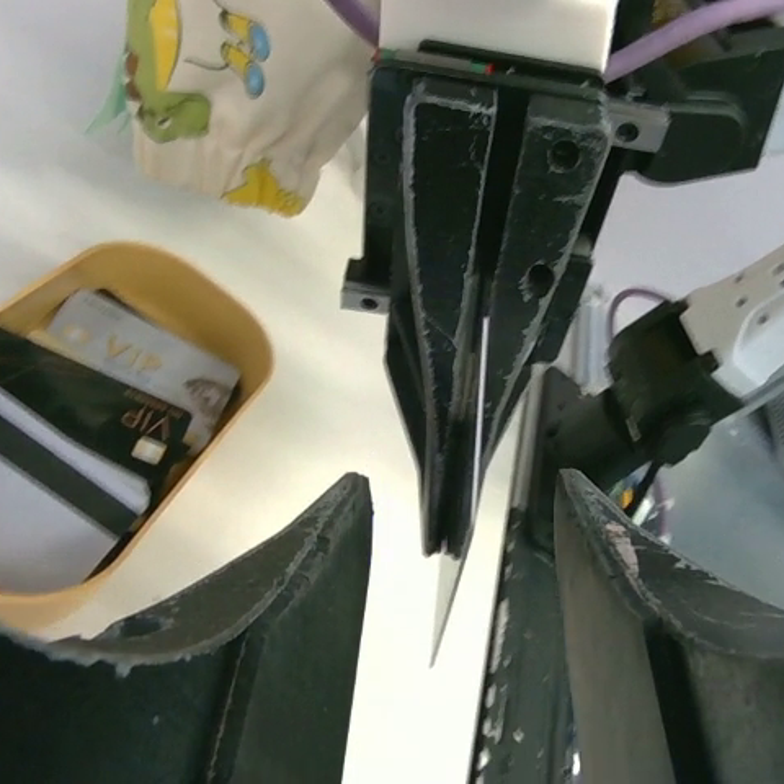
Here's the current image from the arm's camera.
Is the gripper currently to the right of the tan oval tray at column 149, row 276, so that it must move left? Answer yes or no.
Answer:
yes
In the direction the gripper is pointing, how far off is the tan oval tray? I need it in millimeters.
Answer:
191
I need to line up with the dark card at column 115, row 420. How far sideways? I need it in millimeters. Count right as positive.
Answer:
-144
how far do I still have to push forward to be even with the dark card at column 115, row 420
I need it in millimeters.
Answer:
97
